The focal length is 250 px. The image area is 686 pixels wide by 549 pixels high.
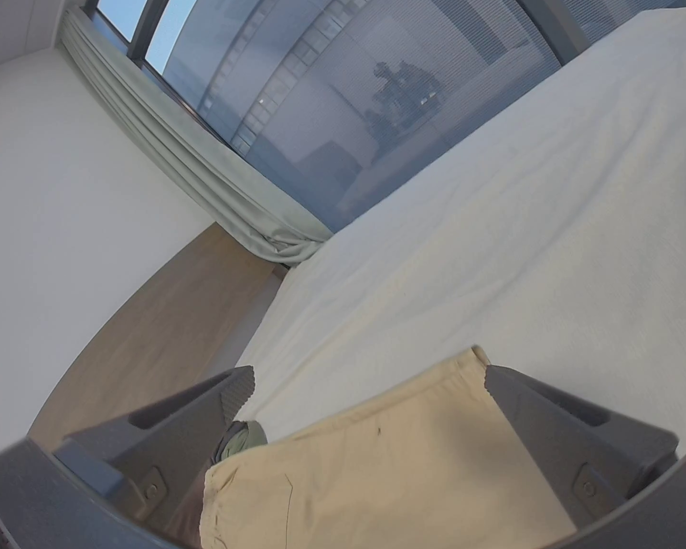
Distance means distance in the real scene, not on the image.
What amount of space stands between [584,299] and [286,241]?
1146 millimetres

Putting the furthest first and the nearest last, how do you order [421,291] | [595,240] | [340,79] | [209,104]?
[209,104]
[340,79]
[421,291]
[595,240]

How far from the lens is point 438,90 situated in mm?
743

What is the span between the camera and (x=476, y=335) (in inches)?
9.23

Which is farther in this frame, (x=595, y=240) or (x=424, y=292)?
(x=424, y=292)

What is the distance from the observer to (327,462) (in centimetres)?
27.1

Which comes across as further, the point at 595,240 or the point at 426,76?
the point at 426,76

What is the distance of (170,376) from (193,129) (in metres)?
1.036

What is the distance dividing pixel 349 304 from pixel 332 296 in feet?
0.375

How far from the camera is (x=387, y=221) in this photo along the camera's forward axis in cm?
70.8

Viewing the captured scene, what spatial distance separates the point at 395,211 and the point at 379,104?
0.500m

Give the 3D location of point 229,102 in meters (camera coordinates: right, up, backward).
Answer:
(-0.568, 0.801, -0.976)

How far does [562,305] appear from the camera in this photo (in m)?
0.171

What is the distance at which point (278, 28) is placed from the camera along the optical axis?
2.342 feet

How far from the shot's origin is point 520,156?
36.2cm

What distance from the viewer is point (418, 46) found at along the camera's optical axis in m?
0.656

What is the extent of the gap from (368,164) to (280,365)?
86.1 centimetres

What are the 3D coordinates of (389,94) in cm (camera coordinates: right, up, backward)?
(16.9, 69.7, -80.6)

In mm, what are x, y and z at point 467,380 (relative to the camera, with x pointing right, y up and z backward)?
(114, -101, -207)

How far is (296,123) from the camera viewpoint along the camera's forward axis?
0.974 m

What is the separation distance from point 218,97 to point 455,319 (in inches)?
53.87

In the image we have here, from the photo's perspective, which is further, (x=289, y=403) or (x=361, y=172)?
(x=361, y=172)

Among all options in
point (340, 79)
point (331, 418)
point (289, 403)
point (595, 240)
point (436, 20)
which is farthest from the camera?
point (340, 79)
